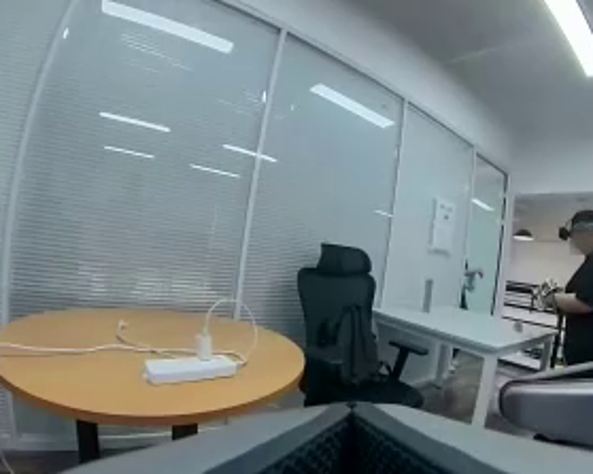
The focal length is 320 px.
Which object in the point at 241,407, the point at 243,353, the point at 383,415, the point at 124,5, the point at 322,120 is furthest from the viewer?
the point at 322,120

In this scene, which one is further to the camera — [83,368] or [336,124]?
[336,124]

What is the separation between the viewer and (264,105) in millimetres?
1714

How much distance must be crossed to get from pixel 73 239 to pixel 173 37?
1.060 m

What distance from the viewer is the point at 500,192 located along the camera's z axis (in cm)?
320.2

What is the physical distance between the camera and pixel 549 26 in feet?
6.358

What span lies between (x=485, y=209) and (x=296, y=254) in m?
2.340

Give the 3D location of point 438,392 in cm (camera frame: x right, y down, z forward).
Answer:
(118.5, 133.6, 237.3)

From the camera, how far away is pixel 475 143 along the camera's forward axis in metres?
2.786

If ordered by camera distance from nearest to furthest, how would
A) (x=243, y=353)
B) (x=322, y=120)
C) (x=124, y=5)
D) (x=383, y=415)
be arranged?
(x=383, y=415)
(x=243, y=353)
(x=124, y=5)
(x=322, y=120)

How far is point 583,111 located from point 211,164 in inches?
158.34

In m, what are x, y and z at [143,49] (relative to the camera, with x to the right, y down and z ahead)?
(-0.752, -0.889, 1.383)

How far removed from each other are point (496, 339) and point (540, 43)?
2.713 metres

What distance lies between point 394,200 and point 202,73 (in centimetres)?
148.6

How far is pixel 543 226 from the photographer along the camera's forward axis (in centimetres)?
392.0

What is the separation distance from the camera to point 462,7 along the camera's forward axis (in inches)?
86.72

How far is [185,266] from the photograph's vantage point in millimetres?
1535

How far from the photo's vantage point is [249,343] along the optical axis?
1.102m

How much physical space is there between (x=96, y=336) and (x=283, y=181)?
119.6 centimetres

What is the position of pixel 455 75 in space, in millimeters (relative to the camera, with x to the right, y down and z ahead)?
(1480, -1581, 2649)

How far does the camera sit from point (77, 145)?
1.273m

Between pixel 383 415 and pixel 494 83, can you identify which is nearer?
pixel 383 415

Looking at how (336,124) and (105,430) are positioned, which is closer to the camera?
(105,430)
